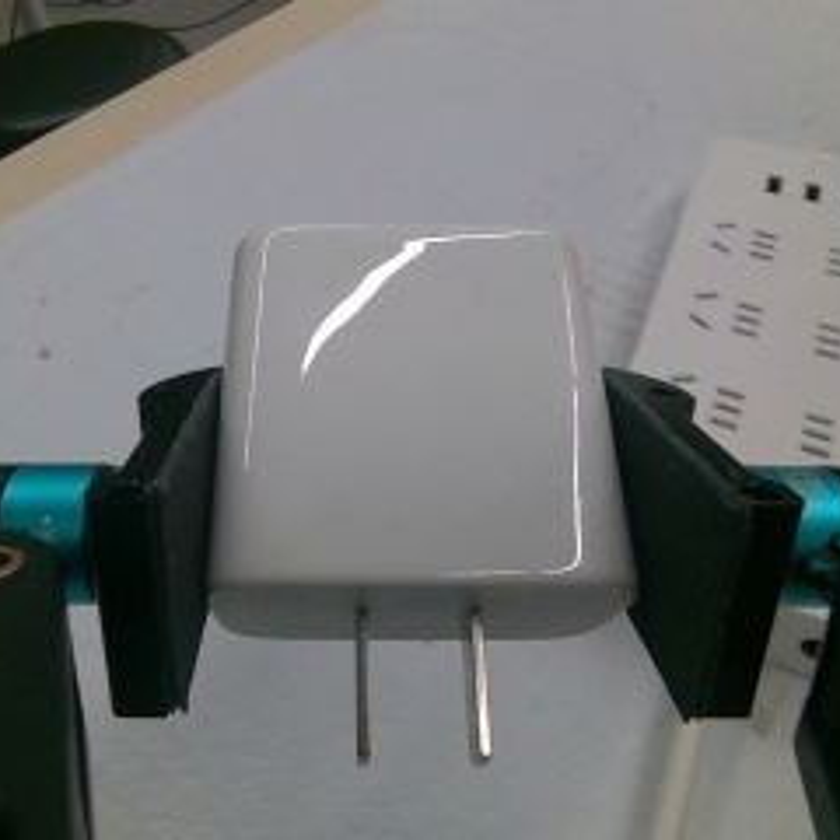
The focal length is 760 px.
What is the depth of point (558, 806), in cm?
18.5
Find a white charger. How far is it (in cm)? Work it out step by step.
Location: (418, 498)
Opposite edges: (218, 495), (617, 495)
Span in the image = 617 - 218 = 399 px
Real span ~ 4.6 cm
Depth = focal length * real span / span in the image = 760 * 4.6 / 399 = 8.8 cm
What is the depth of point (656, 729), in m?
0.196
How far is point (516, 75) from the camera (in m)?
0.426
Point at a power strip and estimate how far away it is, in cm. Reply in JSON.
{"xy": [789, 330], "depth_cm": 24.6}
